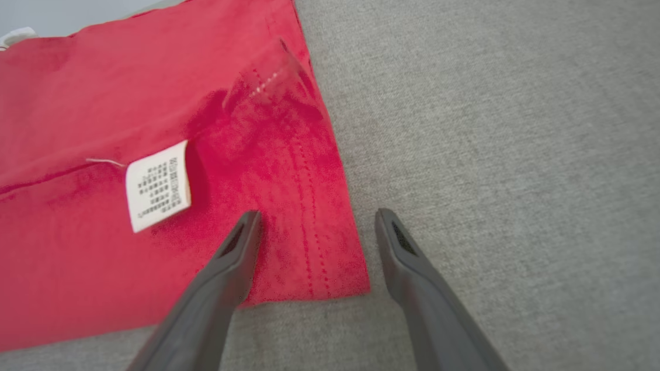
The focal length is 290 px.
1. Depth of the spot at pixel (431, 320) from the viewer in cm? Digits only.
6.6
2. What's the distance from my viewpoint to the spot at pixel (615, 87) in cm? Digits only.
11.6
3. Find which of the spot at pixel (378, 309) and the spot at pixel (275, 167) lies farther from the camera.
spot at pixel (275, 167)
4. dist the spot at pixel (157, 204) to the spot at pixel (615, 87) in cm? Digits only.
18.8
5. Where along the depth axis is the spot at pixel (157, 204), counting from the camera in cm? Digits only.
10.6
6. Compute the norm of the vector from the spot at pixel (275, 167) to the spot at pixel (378, 309). Give it in cm. Digits only.
6.8
